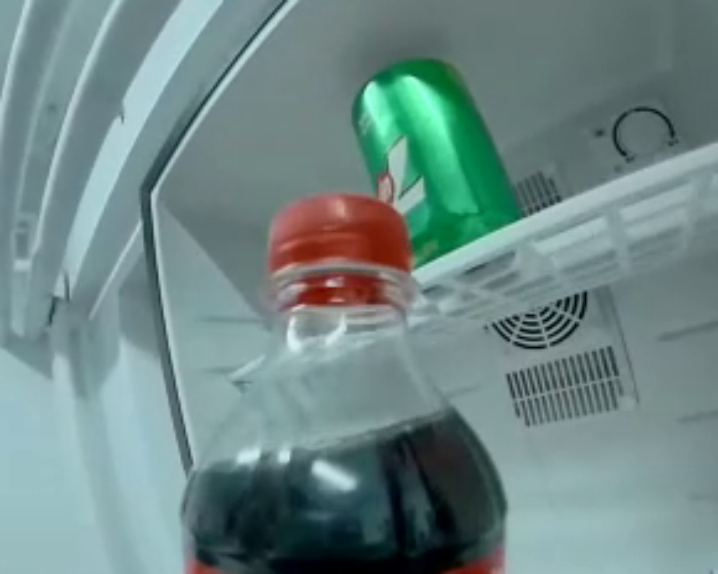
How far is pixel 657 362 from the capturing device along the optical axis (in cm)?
22.2

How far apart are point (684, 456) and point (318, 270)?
292 millimetres

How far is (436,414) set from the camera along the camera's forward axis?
0.194ft

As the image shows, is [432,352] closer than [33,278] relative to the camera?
Yes

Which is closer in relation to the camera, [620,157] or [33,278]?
[620,157]

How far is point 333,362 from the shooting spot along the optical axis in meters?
0.06

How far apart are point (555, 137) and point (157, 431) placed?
1602mm

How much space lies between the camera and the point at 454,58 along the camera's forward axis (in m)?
0.23

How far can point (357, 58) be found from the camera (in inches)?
8.60

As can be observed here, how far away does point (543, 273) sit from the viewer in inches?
7.26

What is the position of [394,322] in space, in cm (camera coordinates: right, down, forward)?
(0.7, 0.7, 7.0)

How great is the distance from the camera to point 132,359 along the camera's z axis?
55.96 inches

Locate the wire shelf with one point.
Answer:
(679, 199)

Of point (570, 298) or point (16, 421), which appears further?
point (16, 421)

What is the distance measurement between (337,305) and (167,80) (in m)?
1.26

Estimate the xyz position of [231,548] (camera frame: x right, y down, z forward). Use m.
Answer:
(-0.018, 0.035, 0.042)

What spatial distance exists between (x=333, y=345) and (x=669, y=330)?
0.27 m

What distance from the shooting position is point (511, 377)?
0.29 meters
